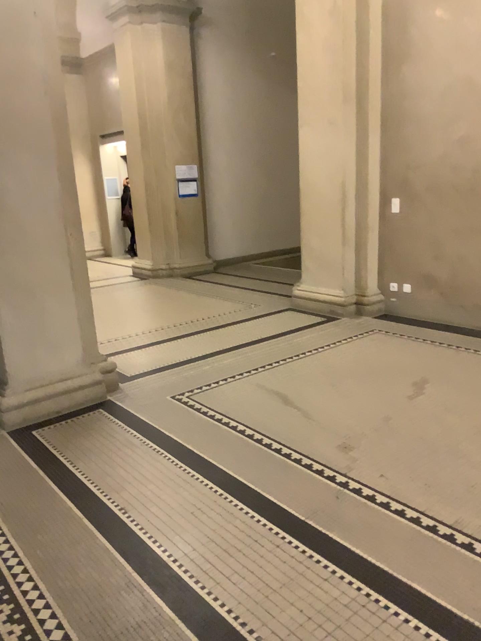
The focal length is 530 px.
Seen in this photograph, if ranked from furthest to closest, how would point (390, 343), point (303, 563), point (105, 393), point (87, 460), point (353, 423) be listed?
1. point (390, 343)
2. point (105, 393)
3. point (353, 423)
4. point (87, 460)
5. point (303, 563)

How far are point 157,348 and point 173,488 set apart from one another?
2.29 metres

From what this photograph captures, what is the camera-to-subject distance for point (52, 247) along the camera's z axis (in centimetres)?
354

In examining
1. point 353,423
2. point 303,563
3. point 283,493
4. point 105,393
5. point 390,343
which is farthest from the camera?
point 390,343

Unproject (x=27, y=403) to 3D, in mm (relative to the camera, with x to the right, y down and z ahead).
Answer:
(-1411, 598, 3518)

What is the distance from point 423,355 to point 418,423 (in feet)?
4.11

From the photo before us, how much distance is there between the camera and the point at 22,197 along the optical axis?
337cm

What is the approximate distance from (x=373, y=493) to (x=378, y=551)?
0.42 meters

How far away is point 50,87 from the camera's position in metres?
3.32

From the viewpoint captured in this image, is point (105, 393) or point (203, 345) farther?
point (203, 345)

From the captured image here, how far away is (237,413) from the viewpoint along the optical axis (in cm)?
346

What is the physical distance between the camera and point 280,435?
10.3ft

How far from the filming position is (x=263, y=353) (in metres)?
4.57

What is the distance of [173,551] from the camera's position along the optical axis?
7.16ft

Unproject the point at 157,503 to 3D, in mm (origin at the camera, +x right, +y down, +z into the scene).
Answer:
(-389, 906, 2518)

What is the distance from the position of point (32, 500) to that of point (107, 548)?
611mm

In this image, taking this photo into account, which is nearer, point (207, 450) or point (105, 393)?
point (207, 450)

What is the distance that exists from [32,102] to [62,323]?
1.44 metres

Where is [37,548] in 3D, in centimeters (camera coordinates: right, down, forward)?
(-85, 99, 223)

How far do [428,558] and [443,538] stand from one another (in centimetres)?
15

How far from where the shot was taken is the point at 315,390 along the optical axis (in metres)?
3.76

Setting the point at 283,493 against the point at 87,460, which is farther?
the point at 87,460

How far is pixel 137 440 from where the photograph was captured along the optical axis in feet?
10.5
